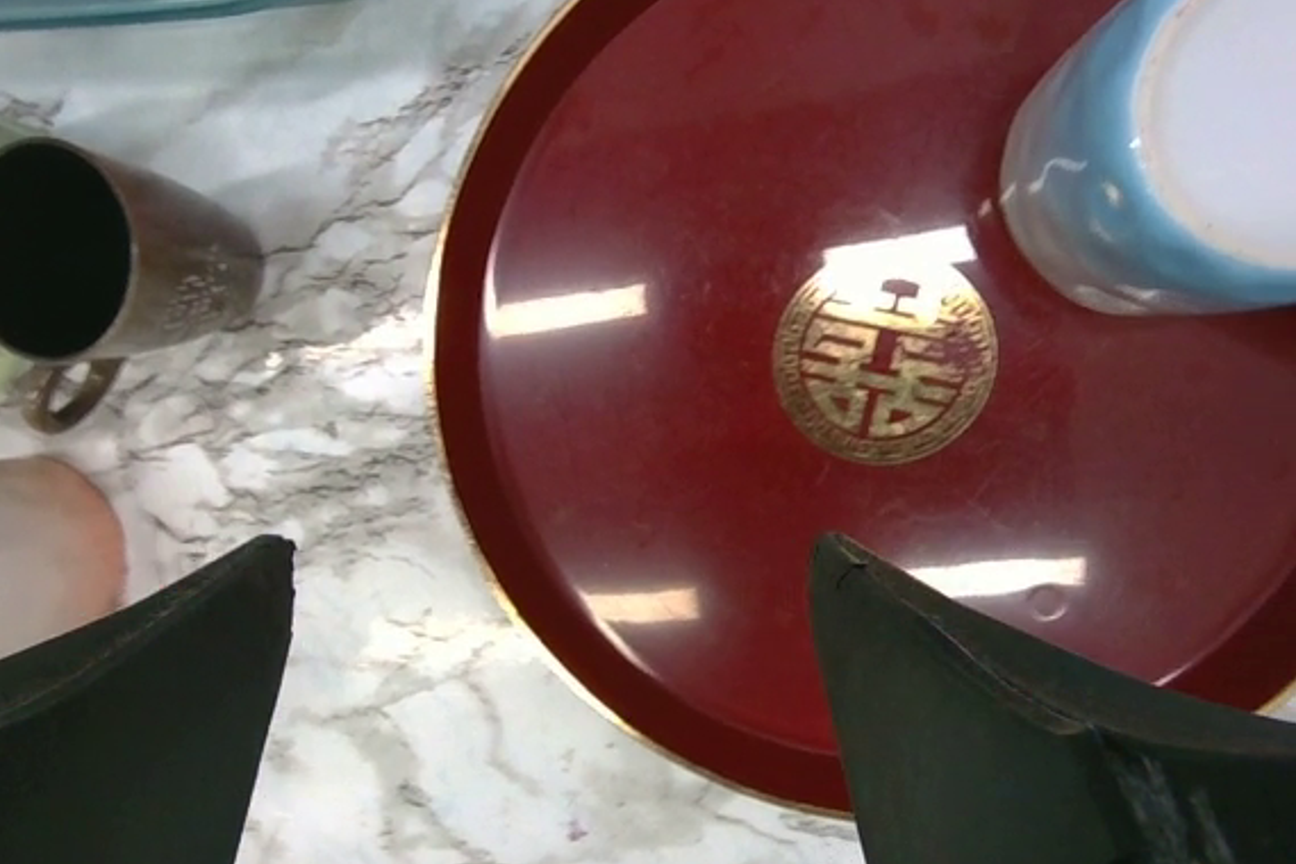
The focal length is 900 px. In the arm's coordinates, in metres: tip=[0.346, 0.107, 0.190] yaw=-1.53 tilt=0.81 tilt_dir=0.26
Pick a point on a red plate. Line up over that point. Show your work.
Red plate: pixel (746, 321)
Where the gripper would land: (678, 454)
Error right in the picture ≈ 0.024 m
Error up in the picture ≈ 0.046 m
Picture right, in the arm's axes = (cos(yaw), sin(yaw)) = (cos(-1.53), sin(-1.53)) = (0.041, -0.999)
Picture up, in the arm's axes = (-sin(yaw), cos(yaw)) = (0.999, 0.041)
Move = error right · picture right + error up · picture up = 0.024 · (0.041, -0.999) + 0.046 · (0.999, 0.041) = (0.047, -0.022) m
Target = tip + move = (0.346, 0.107) + (0.047, -0.022) = (0.393, 0.085) m
Distance to move = √(0.047² + (-0.022)²) = 0.052 m
Lined up before the move (within 0.02 m)? 0.052 ≥ 0.02, so no
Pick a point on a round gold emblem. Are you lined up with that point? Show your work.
Round gold emblem: pixel (883, 353)
Where the gripper would land: (678, 454)
Error right in the picture ≈ 0.068 m
Error up in the picture ≈ 0.034 m
Picture right, in the arm's axes = (cos(yaw), sin(yaw)) = (cos(-1.53), sin(-1.53)) = (0.041, -0.999)
Picture up, in the arm's axes = (-sin(yaw), cos(yaw)) = (0.999, 0.041)
Move = error right · picture right + error up · picture up = 0.068 · (0.041, -0.999) + 0.034 · (0.999, 0.041) = (0.037, -0.067) m
Target = tip + move = (0.346, 0.107) + (0.037, -0.067) = (0.383, 0.040) m
Distance to move = √(0.037² + (-0.067)²) = 0.077 m
Lined up (within 0.02 m)? 0.077 ≥ 0.02, so no
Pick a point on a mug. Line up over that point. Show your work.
Mug: pixel (1156, 148)
Where the gripper would land: (678, 454)
Error right in the picture ≈ 0.116 m
Error up in the picture ≈ 0.076 m
Picture right, in the arm's axes = (cos(yaw), sin(yaw)) = (cos(-1.53), sin(-1.53)) = (0.041, -0.999)
Picture up, in the arm's axes = (-sin(yaw), cos(yaw)) = (0.999, 0.041)
Move = error right · picture right + error up · picture up = 0.116 · (0.041, -0.999) + 0.076 · (0.999, 0.041) = (0.081, -0.113) m
Target = tip + move = (0.346, 0.107) + (0.081, -0.113) = (0.427, -0.006) m
Distance to move = √(0.081² + (-0.113)²) = 0.139 m
Lined up before the move (within 0.02 m)? 0.139 ≥ 0.02, so no
